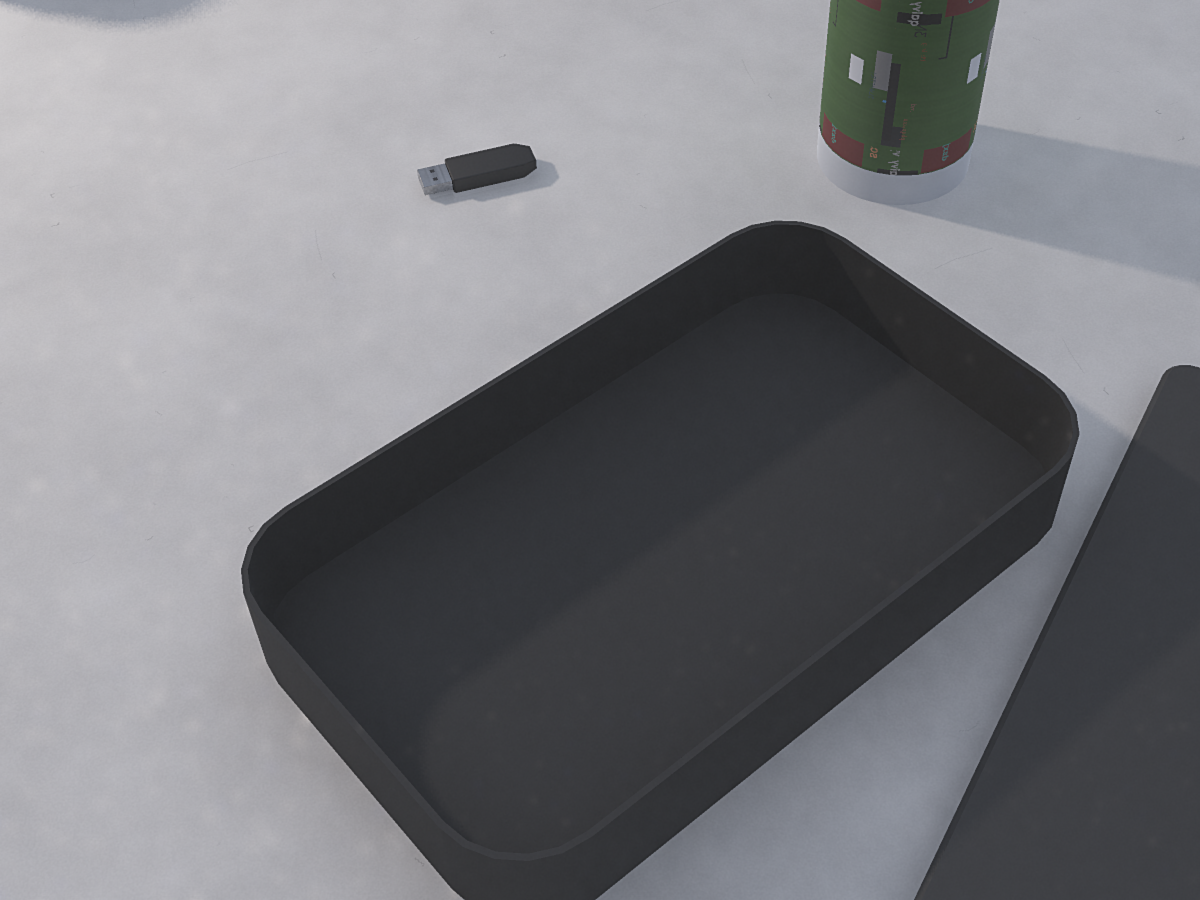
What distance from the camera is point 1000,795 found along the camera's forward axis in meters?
0.453

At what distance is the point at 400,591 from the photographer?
51.7cm

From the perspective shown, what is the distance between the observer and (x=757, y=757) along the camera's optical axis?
0.469m

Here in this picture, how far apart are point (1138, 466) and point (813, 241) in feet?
0.454

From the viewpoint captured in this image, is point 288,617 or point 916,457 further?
point 916,457

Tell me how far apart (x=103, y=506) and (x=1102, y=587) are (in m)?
0.331

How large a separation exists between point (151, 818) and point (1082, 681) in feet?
0.912

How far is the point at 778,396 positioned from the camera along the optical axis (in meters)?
0.568

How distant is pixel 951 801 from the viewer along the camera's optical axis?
46.6 cm

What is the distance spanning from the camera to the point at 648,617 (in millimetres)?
508

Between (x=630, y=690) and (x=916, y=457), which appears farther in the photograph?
(x=916, y=457)

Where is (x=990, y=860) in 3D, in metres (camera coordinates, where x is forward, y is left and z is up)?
(0.441, -0.107, -0.113)

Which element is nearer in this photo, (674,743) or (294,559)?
(674,743)

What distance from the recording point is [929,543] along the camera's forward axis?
52.4 cm

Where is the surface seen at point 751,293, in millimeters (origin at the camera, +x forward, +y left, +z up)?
(601, -57, 59)

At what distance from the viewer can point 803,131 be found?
2.200 ft

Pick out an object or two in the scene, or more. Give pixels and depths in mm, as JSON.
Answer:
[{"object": "tray", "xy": [653, 555], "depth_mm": 524}]

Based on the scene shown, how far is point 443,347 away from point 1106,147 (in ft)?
0.942
